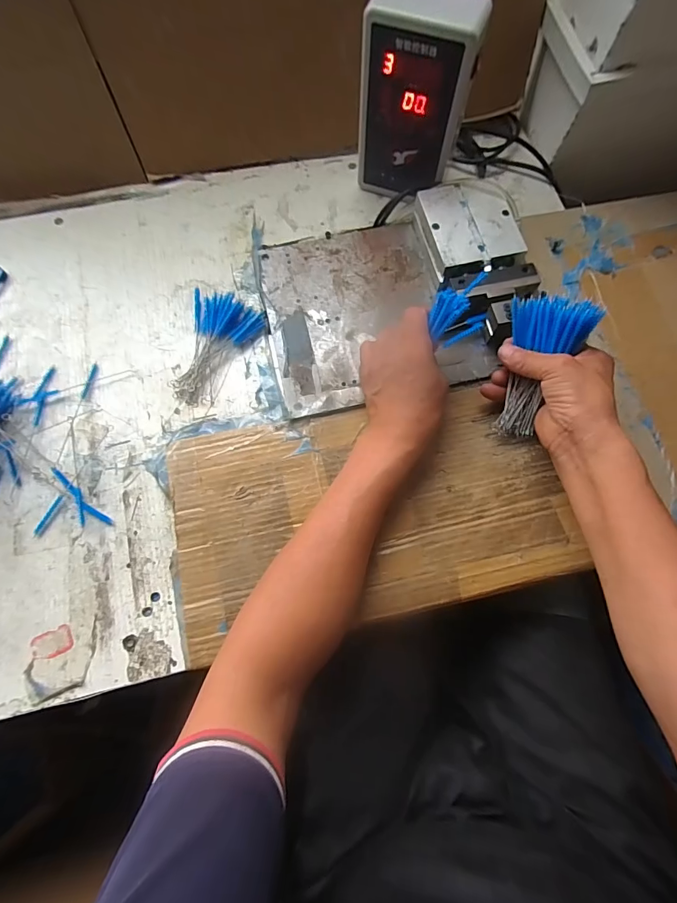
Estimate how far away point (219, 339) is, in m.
0.439
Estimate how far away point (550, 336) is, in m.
0.371
